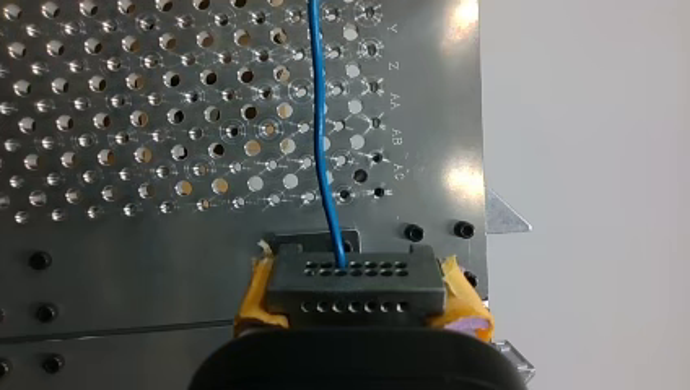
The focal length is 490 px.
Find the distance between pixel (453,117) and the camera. 0.280 metres.
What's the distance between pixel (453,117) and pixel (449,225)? 0.062 metres.
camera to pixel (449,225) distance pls 0.286 metres.
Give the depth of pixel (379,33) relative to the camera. 0.273 metres.
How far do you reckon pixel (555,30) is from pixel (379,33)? 0.109 metres.
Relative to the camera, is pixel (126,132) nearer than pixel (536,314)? Yes.
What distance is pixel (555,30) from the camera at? 0.295 metres.
